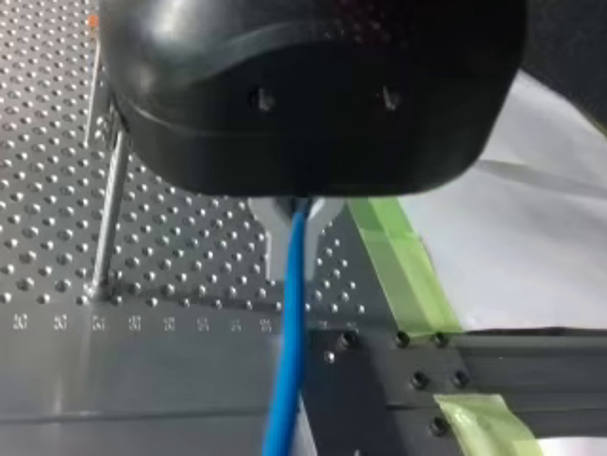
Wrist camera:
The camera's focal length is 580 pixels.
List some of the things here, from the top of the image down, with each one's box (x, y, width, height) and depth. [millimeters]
- metal rod: [87, 131, 42, 165]; 266 mm
- green tape: [349, 198, 112, 138]; 426 mm
- black screw: [338, 331, 22, 19]; 354 mm
- black screw: [410, 370, 21, 20]; 353 mm
- black screw: [451, 370, 19, 20]; 366 mm
- green tape: [434, 395, 109, 61]; 341 mm
- black screw: [429, 416, 21, 21]; 337 mm

